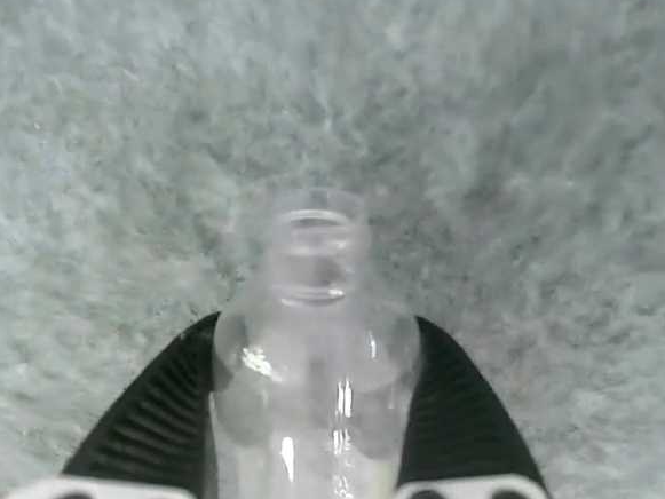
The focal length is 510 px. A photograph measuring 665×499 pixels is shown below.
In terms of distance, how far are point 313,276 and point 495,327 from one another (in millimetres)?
48

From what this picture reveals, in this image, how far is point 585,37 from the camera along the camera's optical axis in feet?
0.305

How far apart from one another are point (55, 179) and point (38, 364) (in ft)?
0.196

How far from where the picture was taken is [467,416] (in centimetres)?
9.6

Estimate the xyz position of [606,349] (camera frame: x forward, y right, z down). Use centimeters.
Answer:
(12.7, 6.7, 2.5)

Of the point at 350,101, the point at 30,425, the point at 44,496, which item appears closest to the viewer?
the point at 44,496

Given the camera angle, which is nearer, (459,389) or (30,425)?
(459,389)

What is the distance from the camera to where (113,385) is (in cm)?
14.9

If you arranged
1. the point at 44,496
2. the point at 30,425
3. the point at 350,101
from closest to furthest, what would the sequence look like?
the point at 44,496, the point at 350,101, the point at 30,425

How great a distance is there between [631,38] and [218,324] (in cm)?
10.2

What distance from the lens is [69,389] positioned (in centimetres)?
15.1

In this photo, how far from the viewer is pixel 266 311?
118 mm

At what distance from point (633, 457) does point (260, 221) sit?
12.3 centimetres

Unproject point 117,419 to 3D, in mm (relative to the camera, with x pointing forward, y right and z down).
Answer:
(92, -38, 30)

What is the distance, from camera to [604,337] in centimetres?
12.5

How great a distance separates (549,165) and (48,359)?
13.9cm

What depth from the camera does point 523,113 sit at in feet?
0.329

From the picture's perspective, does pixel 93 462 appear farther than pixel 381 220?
No

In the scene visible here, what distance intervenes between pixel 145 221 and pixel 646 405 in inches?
5.31

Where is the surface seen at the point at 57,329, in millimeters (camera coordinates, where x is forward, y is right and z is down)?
(140, -74, 21)

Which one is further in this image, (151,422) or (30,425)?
(30,425)

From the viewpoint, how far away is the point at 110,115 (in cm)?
10.9

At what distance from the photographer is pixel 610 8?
9.0 centimetres
